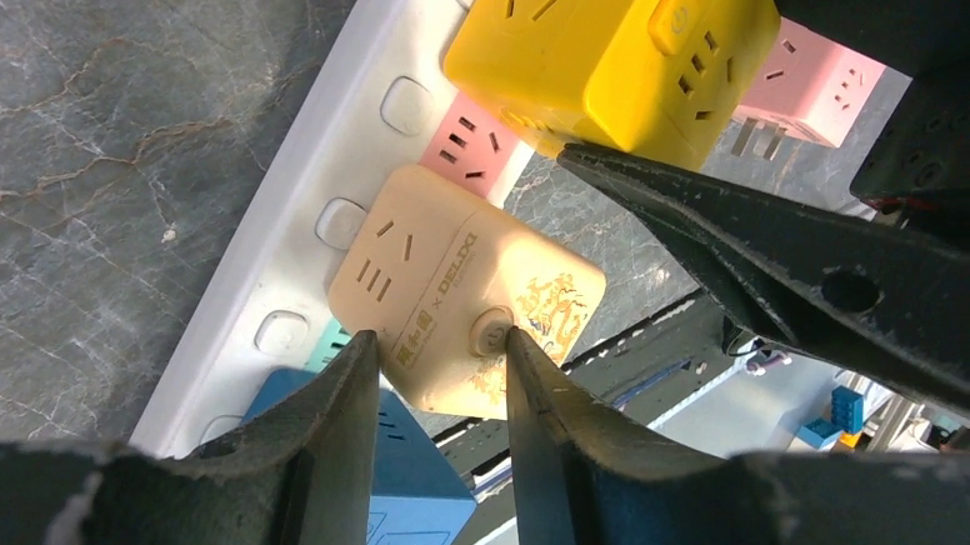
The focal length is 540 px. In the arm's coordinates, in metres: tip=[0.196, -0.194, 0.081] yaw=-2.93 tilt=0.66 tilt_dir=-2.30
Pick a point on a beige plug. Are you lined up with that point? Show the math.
Beige plug: at (453, 274)
Where the gripper would land if it went straight down: (441, 337)
Error right in the picture ≈ 0.002 m
Error up in the picture ≈ 0.021 m
Picture right, in the arm's axes = (cos(yaw), sin(yaw)) = (cos(-2.93), sin(-2.93)) = (-0.978, -0.210)
Picture up, in the arm's axes = (-sin(yaw), cos(yaw)) = (0.210, -0.978)
Move = error right × picture right + error up × picture up = 0.002 × (-0.978, -0.210) + 0.021 × (0.210, -0.978) = (0.002, -0.021) m
Target = tip + move = (0.196, -0.194) + (0.002, -0.021) = (0.198, -0.215) m
Distance to move = √(0.002² + (-0.021)²) = 0.021 m
Lined up (within 0.02 m)? 0.021 ≥ 0.02, so no
